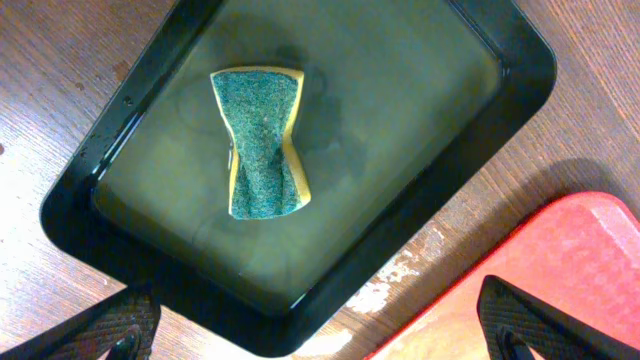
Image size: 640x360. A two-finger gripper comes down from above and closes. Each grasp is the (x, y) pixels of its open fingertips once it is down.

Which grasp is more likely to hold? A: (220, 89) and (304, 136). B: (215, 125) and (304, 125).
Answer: B

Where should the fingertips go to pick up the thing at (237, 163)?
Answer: [[218, 144], [313, 138]]

